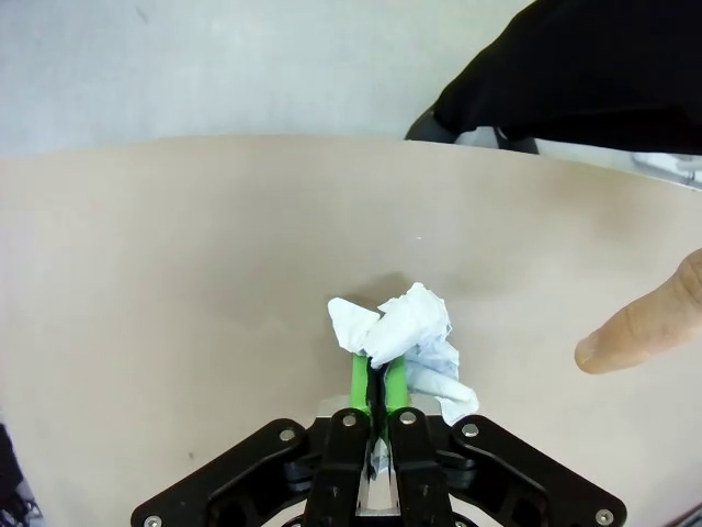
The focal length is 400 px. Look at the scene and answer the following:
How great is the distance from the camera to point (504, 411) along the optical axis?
0.174 meters

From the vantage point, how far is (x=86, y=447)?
16.4 centimetres

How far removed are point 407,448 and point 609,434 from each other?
0.560 feet

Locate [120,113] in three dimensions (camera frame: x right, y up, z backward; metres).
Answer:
(-0.663, 0.444, -0.943)

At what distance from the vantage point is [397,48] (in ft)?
3.202

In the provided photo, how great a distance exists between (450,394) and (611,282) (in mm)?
106

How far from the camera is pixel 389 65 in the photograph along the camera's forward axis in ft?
3.221

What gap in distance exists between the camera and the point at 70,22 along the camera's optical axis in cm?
87.4

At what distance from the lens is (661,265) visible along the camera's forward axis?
0.169m

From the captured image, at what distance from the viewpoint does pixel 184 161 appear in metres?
0.146

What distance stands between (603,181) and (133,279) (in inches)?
8.56

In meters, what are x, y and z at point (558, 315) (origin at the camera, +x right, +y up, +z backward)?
(0.097, -0.022, -0.168)

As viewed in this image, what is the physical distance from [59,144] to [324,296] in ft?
4.074

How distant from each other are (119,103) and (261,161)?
110.2cm

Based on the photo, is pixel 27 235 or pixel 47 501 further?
pixel 47 501

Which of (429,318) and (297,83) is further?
(297,83)

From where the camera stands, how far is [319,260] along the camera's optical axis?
0.513ft

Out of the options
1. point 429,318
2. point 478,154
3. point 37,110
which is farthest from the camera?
point 37,110

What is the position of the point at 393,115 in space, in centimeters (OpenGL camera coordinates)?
(10.9, 40.8, -100.4)

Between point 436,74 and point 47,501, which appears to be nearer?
point 47,501

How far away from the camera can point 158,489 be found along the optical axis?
0.557 ft

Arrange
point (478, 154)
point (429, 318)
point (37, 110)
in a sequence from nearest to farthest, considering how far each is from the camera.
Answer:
point (429, 318) → point (478, 154) → point (37, 110)

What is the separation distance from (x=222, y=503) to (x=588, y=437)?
0.197 meters
